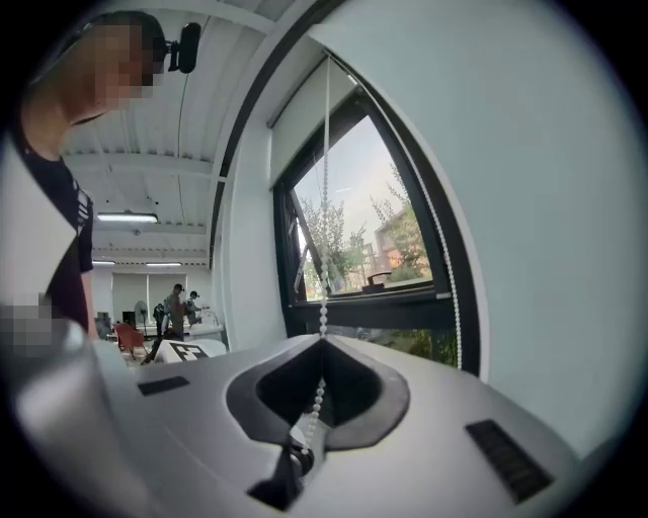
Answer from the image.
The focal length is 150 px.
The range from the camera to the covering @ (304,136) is 622 millimetres.
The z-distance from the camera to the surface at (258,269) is 737 millimetres.
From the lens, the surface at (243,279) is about 683 millimetres away.
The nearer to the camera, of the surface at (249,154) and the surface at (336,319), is the surface at (336,319).
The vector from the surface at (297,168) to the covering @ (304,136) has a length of 193 millimetres.
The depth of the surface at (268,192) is 861 millimetres.
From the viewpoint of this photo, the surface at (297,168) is 785 millimetres away.
